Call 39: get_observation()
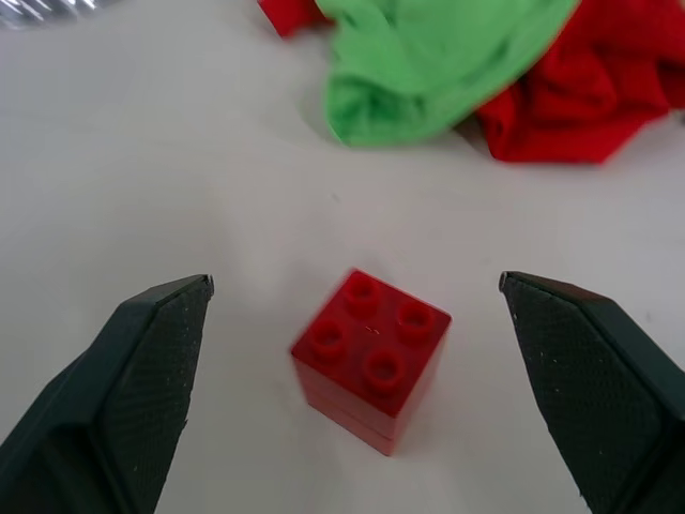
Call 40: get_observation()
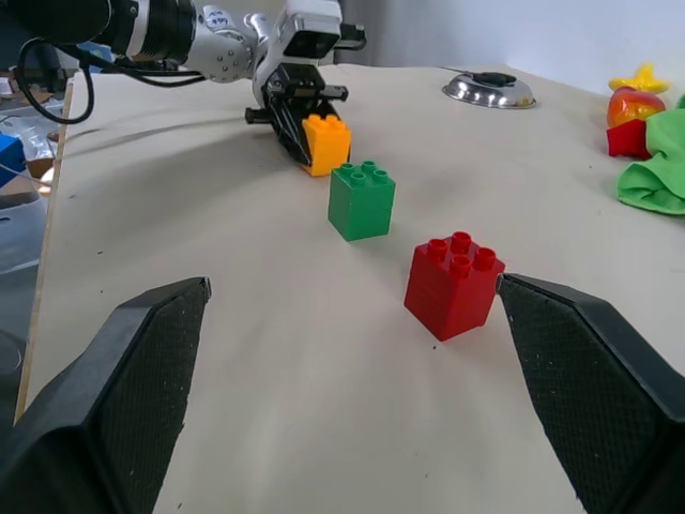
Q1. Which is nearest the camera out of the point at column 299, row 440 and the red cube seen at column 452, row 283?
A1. The point at column 299, row 440.

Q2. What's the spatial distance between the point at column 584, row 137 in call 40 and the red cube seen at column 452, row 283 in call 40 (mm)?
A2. 431mm.

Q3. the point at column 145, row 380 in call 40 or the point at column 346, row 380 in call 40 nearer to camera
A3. The point at column 145, row 380 in call 40.

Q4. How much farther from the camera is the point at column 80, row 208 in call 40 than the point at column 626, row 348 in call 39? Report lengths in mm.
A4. 223mm.

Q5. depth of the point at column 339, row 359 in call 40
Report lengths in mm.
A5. 193mm.

